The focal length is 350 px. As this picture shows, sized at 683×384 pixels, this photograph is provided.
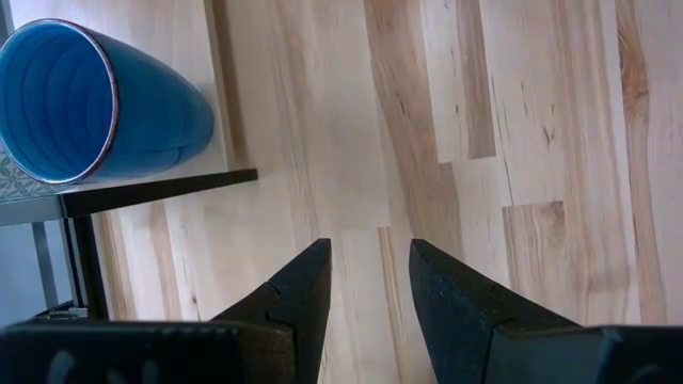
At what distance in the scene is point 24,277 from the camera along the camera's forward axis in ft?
5.00

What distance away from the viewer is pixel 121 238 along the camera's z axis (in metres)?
0.36

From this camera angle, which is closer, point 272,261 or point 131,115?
point 131,115

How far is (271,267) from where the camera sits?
32.2 centimetres

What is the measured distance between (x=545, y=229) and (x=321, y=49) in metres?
0.23

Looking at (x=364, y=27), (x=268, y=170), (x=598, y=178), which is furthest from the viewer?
(x=268, y=170)

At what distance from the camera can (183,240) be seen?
1.118ft

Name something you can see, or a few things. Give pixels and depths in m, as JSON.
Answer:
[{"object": "blue mug", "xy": [75, 107], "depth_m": 0.225}]

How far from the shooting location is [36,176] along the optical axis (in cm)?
18.5

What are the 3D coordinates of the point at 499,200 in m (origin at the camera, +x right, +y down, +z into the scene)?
(0.122, 0.004, 0.270)

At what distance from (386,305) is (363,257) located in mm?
46

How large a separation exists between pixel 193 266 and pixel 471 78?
0.30m

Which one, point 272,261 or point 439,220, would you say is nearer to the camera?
point 439,220

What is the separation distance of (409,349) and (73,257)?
348 mm

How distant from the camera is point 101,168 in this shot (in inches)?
7.03

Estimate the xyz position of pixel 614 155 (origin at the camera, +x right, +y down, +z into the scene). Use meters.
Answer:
(0.197, -0.029, 0.249)

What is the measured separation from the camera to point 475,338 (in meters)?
0.07

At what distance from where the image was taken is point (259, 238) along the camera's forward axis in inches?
12.66
